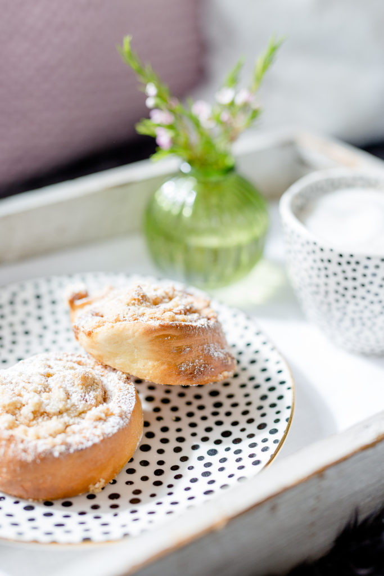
<question>Which of the green glass vase at column 206, row 226 or the golden brown pastry at column 152, row 333 is the shorter distance from the camera?</question>
<answer>The golden brown pastry.</answer>
<question>Could you tell me how long the golden brown pastry at column 152, row 333 is in the real world? A rough figure will do.</question>
<answer>I make the golden brown pastry at column 152, row 333 about 86 millimetres.</answer>
<question>Tell me how wide the green glass vase at column 206, row 226 is. A rough figure will do.</question>
<answer>I'd say 79 millimetres.</answer>
